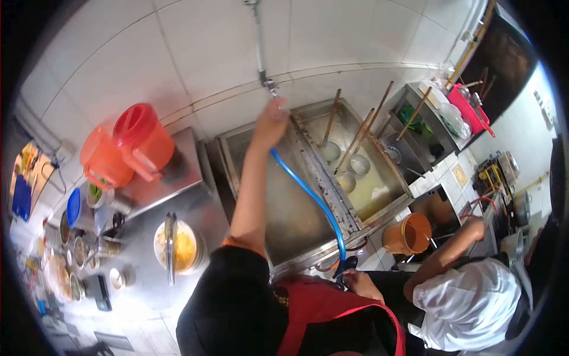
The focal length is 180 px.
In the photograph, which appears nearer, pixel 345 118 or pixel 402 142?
pixel 345 118

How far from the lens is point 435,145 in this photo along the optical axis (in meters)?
1.114

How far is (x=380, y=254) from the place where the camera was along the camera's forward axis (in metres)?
1.300

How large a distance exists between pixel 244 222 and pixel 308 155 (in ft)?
1.400

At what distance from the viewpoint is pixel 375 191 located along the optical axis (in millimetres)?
733

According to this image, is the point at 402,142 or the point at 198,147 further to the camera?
the point at 402,142

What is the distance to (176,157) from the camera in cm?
53.8

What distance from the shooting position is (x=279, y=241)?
714 mm

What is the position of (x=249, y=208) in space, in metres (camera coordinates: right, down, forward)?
(-0.071, 0.056, 0.347)

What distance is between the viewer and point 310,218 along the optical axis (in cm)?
66.3

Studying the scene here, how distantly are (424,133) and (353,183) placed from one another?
3.319ft

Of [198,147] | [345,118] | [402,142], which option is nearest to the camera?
[198,147]

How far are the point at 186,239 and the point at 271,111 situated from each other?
1.408 feet

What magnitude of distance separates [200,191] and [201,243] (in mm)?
209

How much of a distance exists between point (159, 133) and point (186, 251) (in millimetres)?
347

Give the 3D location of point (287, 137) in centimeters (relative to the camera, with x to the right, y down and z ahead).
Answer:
(0.5, -17.1, 73.7)

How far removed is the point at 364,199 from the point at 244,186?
1.832 ft

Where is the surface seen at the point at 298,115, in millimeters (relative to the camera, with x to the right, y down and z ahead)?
(51, -275, 756)

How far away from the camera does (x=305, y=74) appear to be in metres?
0.672

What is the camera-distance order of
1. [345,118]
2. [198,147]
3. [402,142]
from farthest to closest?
[402,142] → [345,118] → [198,147]

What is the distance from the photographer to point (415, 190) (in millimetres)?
1571

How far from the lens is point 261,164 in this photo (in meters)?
0.347
